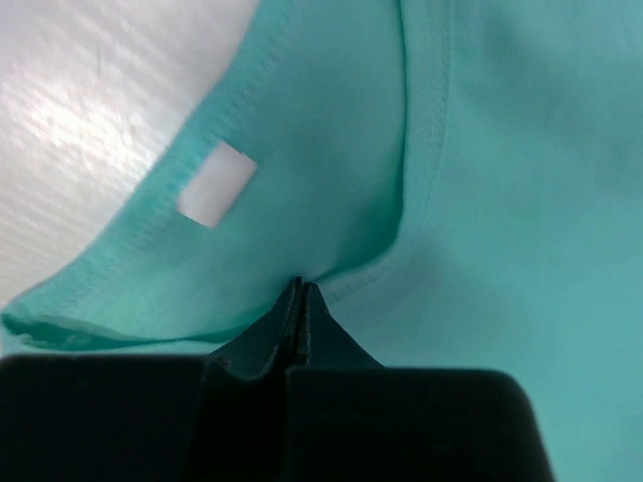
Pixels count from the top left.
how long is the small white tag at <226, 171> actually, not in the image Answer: Around 0.028 metres, longest side.
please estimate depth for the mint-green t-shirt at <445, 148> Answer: Looks like 0.137 metres.
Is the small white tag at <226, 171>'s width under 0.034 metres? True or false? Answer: true
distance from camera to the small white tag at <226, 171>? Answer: The depth is 0.128 metres.
